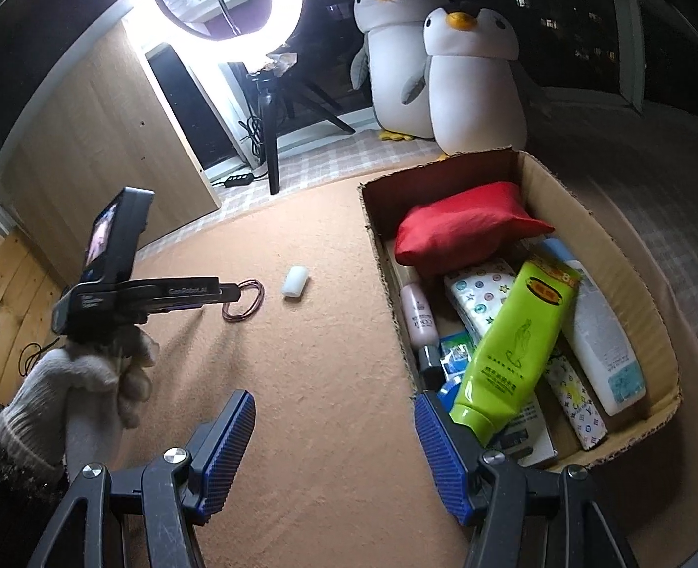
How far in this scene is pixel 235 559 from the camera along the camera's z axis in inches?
5.85

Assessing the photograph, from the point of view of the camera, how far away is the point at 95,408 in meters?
0.15

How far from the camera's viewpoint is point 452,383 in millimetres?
171

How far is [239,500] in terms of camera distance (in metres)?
0.18

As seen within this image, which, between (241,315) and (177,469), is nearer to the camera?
(177,469)

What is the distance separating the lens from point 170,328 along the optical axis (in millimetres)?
328

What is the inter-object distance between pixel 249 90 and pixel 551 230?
49.9 cm

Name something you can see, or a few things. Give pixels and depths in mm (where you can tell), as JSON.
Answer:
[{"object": "green tube", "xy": [515, 339], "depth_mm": 157}, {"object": "white bottle", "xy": [599, 339]}, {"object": "white cylinder", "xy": [296, 283], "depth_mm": 290}, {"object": "cardboard box", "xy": [555, 196], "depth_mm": 212}, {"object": "band", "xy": [260, 295]}, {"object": "red pouch", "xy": [466, 226], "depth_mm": 201}]

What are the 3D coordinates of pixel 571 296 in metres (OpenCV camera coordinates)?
(0.150, 0.004, 0.167)

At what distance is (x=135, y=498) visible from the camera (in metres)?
0.05

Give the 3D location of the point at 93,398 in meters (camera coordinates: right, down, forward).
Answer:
(-0.182, 0.076, 0.149)

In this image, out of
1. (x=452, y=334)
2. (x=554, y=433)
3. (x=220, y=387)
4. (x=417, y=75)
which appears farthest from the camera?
(x=417, y=75)

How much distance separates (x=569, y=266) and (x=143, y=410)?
1.412ft

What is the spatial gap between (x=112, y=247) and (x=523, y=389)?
275 mm

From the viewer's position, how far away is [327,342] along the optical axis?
25.1 cm

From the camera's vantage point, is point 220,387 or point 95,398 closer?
point 95,398

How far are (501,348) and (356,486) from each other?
129 mm

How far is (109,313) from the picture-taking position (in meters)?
0.15
